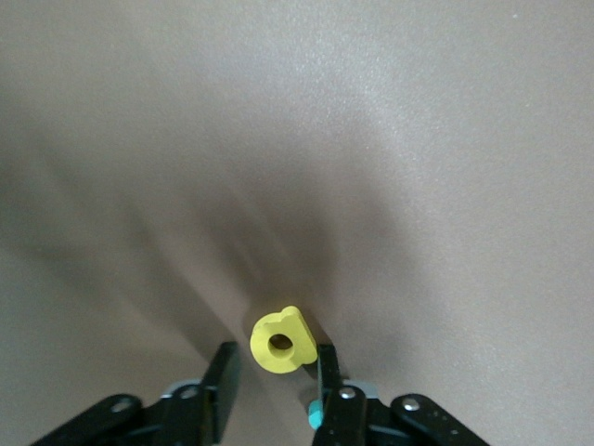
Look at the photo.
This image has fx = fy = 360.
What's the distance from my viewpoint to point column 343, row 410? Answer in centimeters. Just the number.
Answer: 10.6
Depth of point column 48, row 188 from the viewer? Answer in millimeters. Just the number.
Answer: 140
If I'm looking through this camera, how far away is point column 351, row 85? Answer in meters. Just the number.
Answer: 0.129
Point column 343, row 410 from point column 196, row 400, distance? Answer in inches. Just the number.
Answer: 1.8
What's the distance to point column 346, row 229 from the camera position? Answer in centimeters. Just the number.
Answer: 14.1
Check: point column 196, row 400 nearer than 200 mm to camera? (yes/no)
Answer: Yes.
